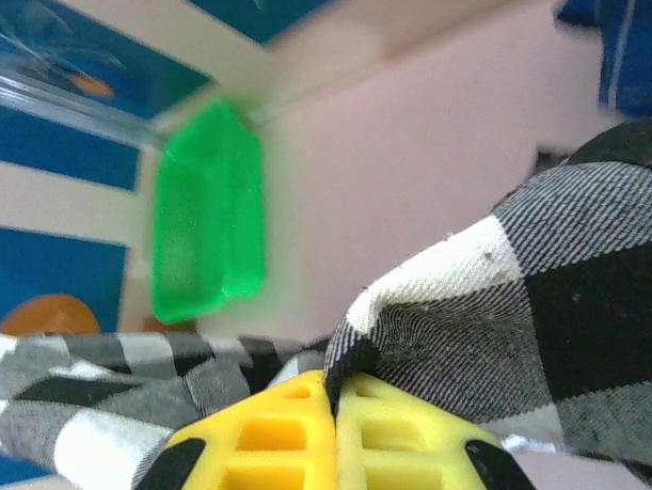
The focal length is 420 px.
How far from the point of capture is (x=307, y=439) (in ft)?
0.211

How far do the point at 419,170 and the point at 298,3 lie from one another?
0.835 ft

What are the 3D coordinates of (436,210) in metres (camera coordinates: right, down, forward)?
(0.135, -0.041, 0.508)

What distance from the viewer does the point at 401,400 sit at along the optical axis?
0.075 meters

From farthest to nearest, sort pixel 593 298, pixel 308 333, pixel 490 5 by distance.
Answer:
pixel 308 333 → pixel 490 5 → pixel 593 298

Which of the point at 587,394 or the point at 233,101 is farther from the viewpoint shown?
the point at 233,101

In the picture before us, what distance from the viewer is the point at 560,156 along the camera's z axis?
16.42 inches

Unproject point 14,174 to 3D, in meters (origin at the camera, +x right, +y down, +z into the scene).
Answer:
(-0.533, -0.120, 0.714)

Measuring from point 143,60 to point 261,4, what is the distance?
24.3 centimetres

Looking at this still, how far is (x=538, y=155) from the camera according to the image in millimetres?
433

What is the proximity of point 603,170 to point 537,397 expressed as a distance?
0.186 feet

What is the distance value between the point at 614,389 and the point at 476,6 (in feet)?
1.711

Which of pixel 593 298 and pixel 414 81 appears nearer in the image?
pixel 593 298

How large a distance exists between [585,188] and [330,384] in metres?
0.074

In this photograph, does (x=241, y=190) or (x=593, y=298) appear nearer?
(x=593, y=298)

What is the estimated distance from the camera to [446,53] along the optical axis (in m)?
0.533

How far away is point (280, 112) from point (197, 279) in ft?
1.215

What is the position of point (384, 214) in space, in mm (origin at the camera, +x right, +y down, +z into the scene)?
(79, -41, 562)

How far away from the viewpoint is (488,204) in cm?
46.3

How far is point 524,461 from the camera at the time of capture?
396 millimetres

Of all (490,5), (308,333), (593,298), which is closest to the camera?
(593,298)

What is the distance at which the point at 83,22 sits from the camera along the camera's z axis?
56.8 cm

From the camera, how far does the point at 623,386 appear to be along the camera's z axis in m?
0.097
